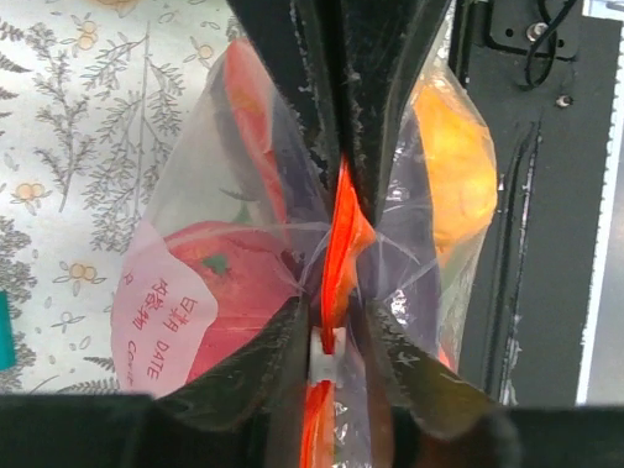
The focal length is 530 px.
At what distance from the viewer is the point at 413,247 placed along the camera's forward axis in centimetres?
15.0

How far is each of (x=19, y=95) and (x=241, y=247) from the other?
279mm

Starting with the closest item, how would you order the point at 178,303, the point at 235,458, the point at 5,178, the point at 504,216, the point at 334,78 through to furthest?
the point at 235,458
the point at 334,78
the point at 178,303
the point at 5,178
the point at 504,216

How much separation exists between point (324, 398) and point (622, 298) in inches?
13.62

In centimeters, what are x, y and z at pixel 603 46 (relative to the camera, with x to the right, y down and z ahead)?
(22.0, -14.2, 38.8)

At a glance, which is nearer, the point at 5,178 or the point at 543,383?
the point at 5,178

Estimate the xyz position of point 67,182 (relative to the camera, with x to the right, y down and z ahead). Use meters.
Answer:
(-0.161, -0.034, 0.359)

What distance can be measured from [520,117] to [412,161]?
26.6cm

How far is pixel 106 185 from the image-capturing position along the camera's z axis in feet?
1.186

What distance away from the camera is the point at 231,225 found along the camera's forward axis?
158 millimetres

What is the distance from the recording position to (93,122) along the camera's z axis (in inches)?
14.18

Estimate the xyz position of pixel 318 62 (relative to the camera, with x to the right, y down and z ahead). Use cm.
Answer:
(0.1, -3.1, 9.7)

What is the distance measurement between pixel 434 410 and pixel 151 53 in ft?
1.138

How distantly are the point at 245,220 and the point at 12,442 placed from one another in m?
0.125

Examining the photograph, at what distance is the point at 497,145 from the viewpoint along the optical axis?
1.256ft

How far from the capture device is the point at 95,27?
359mm

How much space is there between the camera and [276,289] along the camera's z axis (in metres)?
0.149

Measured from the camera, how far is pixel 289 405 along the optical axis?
10.7 cm

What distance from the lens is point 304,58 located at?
9.6 centimetres

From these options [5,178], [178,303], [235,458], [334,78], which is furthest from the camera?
[5,178]

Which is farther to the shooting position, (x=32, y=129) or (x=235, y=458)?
(x=32, y=129)

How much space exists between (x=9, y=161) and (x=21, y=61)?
65 millimetres

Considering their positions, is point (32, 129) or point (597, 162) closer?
point (32, 129)
